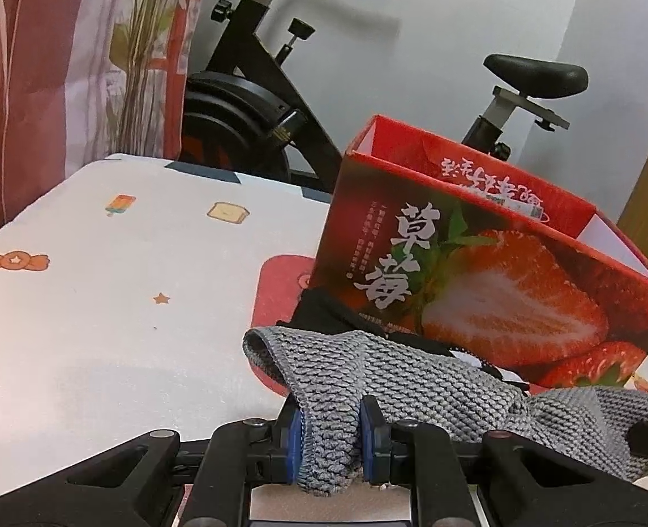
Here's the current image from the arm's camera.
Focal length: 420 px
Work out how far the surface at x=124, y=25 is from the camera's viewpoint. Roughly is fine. 0.44 m
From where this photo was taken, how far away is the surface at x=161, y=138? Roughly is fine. 0.67 m
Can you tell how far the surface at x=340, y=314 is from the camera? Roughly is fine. 0.29 m
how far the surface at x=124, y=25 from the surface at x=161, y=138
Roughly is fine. 0.25 m
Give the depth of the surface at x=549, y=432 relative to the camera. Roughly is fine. 0.16 m
